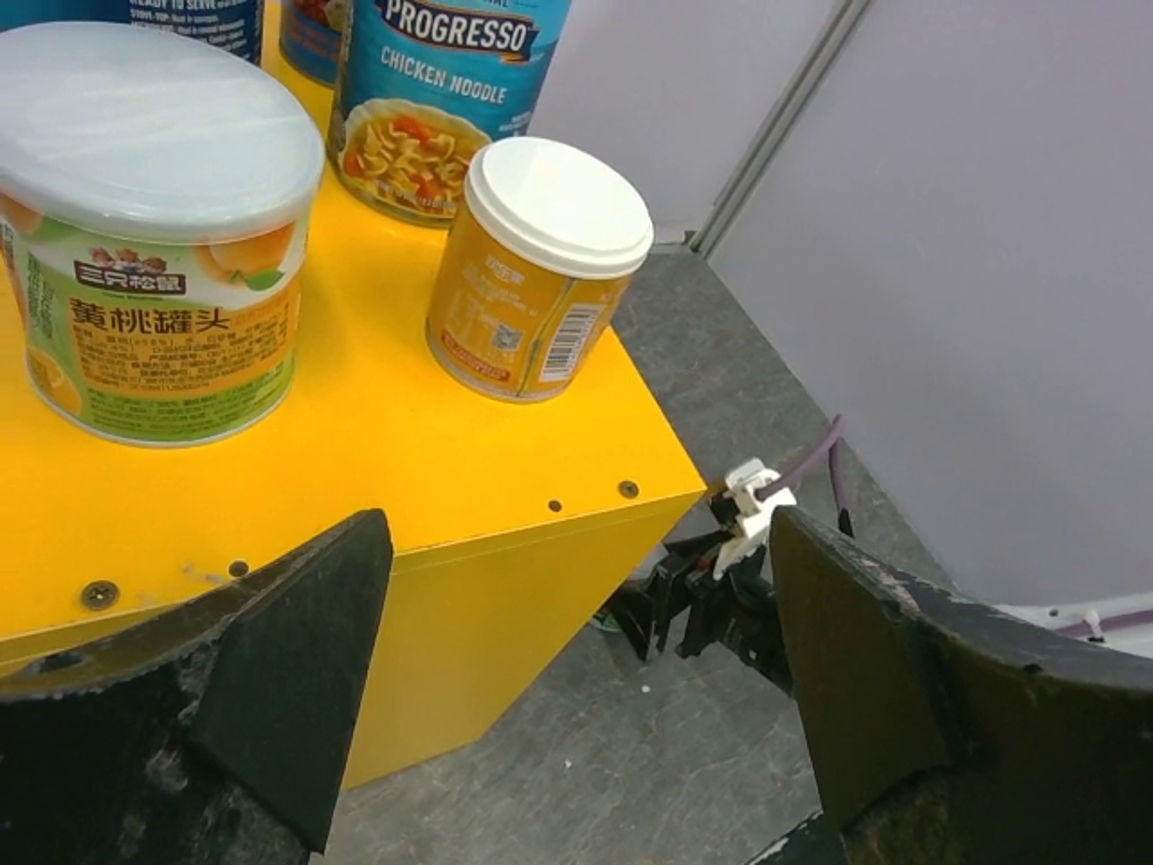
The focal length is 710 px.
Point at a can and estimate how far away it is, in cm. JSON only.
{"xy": [550, 238], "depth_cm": 21.7}
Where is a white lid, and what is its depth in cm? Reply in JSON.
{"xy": [537, 193], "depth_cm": 22.8}
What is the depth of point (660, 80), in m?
0.821
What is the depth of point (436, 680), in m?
0.341
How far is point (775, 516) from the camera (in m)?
0.142
